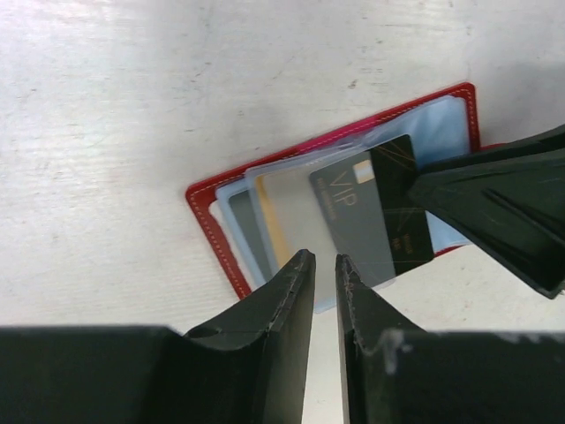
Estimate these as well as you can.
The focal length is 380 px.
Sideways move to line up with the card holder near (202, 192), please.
0.060 meters left.
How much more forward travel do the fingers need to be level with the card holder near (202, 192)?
0.044 meters.
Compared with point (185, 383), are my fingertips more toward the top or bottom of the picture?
Top.
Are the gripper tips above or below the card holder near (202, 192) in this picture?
Below.
